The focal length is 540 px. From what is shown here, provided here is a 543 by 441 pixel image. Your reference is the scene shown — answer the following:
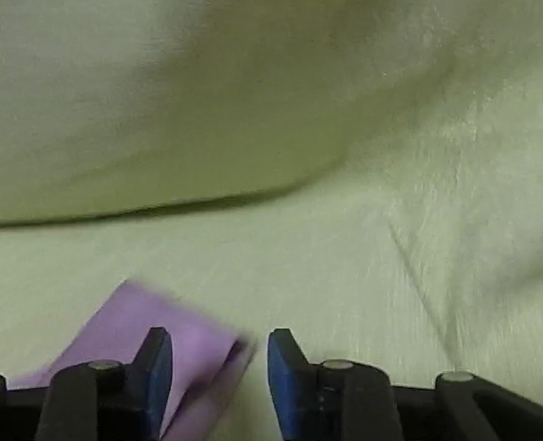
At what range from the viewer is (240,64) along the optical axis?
18.6 centimetres

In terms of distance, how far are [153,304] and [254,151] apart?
0.073m

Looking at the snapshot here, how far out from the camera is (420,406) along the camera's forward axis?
8.6cm

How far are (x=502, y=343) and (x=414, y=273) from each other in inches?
1.78

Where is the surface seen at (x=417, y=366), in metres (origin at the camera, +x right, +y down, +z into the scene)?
(0.049, 0.048, 0.173)

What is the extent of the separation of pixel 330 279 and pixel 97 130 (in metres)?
0.105

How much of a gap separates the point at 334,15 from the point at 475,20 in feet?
0.162

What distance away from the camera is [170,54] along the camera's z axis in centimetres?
17.9

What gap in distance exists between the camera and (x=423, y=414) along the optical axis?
0.085 meters

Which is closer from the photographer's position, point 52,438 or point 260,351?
point 52,438

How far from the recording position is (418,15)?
0.574 ft

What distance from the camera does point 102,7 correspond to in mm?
164

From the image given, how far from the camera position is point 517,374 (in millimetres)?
165

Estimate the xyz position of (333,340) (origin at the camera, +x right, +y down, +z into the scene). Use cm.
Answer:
(2.1, 4.1, 18.5)

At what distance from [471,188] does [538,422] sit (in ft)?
0.468

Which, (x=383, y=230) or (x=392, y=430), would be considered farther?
(x=383, y=230)

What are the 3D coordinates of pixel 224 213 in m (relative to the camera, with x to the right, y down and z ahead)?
(-0.021, -0.003, 0.244)

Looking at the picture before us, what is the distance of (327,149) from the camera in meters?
0.224

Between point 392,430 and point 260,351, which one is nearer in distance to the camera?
point 392,430

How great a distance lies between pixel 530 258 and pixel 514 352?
37mm

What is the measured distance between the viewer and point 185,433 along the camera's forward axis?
0.514 feet
